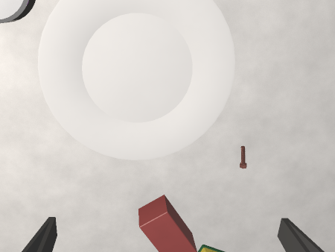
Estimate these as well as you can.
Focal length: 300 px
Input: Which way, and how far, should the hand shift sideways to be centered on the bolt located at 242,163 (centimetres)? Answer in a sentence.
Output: The side offset from the fingertips to the bolt located at 242,163 works out to 14.7 centimetres right.
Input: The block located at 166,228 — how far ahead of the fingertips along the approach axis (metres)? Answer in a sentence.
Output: Along the gripper's pointing direction, the block located at 166,228 lies ahead of the fingertips by 0.255 metres.
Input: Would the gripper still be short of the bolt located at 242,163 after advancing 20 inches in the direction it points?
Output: no
